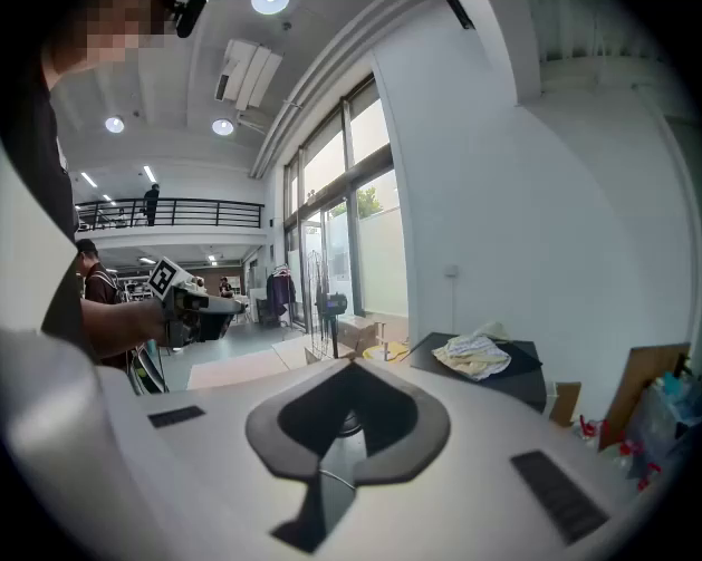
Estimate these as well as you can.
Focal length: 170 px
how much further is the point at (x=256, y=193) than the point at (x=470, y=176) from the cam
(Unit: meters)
About 3.66m further away.
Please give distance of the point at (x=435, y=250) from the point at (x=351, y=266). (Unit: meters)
Somewhere around 1.35m.
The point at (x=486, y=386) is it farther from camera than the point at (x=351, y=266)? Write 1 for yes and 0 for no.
0
